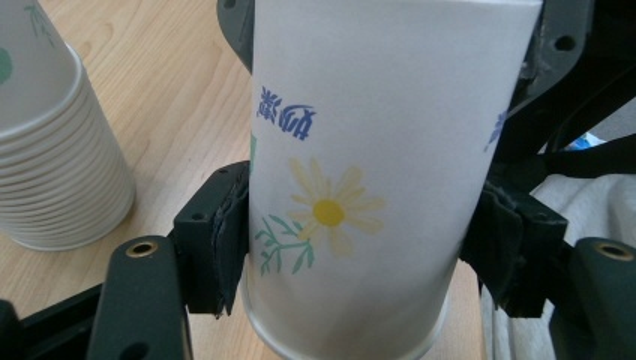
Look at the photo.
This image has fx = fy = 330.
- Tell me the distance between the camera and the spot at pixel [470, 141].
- 6.1 centimetres
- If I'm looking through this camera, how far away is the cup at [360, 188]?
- 6.2 centimetres
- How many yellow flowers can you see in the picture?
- There is one yellow flower.
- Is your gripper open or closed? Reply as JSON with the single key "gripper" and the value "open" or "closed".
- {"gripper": "closed"}
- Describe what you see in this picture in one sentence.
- Black gripper fingers are on either side of a white paper cup printed with a yellow flower and blue characters, with a stack of similar cups to the left on a light wood-grain surface.
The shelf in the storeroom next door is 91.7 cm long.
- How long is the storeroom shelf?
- The storeroom shelf is 91.7 cm long.
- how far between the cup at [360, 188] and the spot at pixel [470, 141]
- 2.2 centimetres
